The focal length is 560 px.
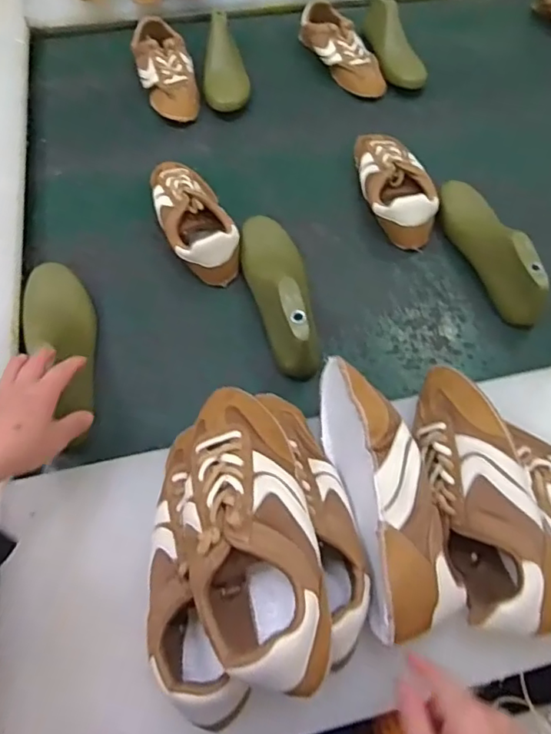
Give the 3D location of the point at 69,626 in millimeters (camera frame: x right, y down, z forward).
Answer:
(-170, 211, 493)

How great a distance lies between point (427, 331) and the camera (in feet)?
2.23

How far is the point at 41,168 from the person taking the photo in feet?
2.60

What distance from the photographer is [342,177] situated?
2.657 feet

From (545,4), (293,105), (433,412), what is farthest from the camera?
(545,4)

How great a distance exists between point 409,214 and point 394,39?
0.43 meters

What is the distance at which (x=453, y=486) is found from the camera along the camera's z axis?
0.49 metres

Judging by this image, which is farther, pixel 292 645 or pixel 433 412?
pixel 433 412

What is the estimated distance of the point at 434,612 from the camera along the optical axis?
1.447 feet

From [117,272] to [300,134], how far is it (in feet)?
1.27

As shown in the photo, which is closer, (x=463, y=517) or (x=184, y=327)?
(x=463, y=517)

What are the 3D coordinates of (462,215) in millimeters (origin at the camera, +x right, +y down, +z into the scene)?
(243, -198, 700)

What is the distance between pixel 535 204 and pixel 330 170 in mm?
318

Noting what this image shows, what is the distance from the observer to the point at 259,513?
415mm

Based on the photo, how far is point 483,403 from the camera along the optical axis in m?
0.51

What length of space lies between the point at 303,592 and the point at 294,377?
0.29 metres

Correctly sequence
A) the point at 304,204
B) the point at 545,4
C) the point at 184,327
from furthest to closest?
1. the point at 545,4
2. the point at 304,204
3. the point at 184,327

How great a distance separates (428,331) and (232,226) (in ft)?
0.91

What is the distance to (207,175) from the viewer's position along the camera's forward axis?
79.9 cm

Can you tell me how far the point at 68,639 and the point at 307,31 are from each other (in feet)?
3.09

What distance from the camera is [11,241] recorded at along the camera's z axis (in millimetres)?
685

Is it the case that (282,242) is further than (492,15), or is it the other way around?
(492,15)

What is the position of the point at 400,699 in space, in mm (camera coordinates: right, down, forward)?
(85, 220, 407)
